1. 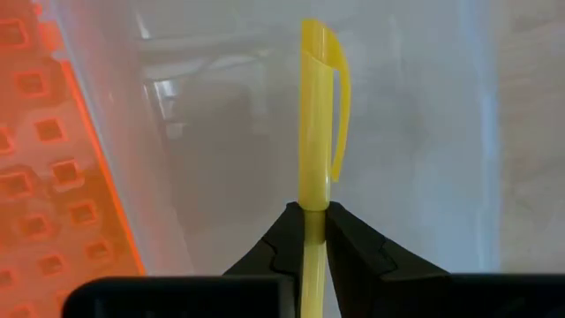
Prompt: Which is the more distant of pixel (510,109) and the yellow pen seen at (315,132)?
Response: Pixel (510,109), it's more distant.

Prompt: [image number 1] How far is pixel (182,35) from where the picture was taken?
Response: Roughly 105 millimeters from the viewpoint.

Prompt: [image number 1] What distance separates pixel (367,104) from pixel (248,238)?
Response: It comes to 78 millimeters.

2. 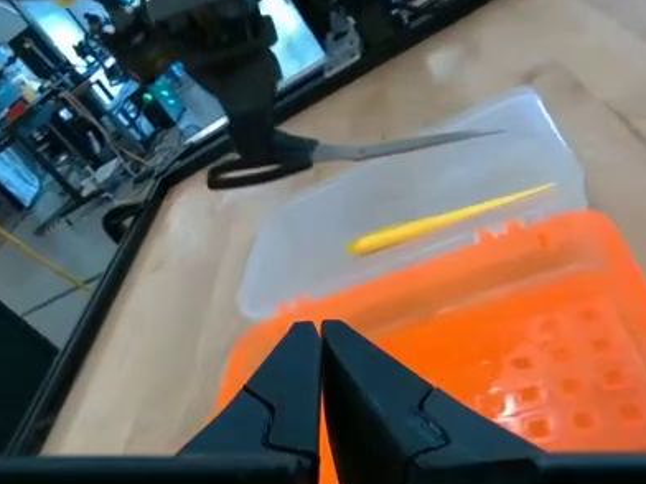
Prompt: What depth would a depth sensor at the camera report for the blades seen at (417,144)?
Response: Around 468 millimeters.

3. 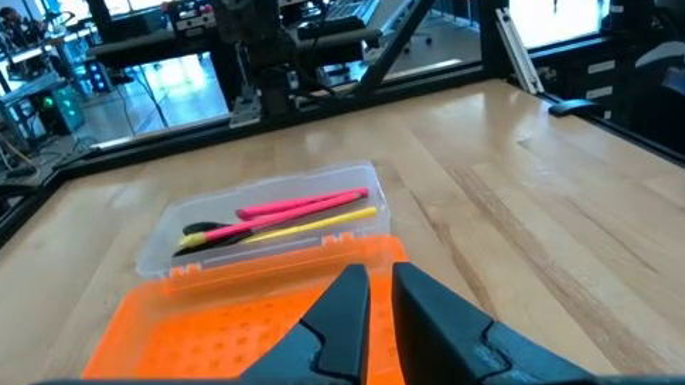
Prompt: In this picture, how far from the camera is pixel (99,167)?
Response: It's roughly 749 millimeters from the lens.

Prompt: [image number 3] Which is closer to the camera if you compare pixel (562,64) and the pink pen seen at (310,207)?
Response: It's the pink pen seen at (310,207).

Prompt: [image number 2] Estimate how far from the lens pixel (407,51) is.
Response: It's about 673 millimeters away.

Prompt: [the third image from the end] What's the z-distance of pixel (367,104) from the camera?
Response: The camera is 125 millimeters from pixel (367,104).

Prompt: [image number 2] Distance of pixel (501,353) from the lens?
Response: Looks like 275 millimeters.

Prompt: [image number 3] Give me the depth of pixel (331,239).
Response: That's 360 millimeters.

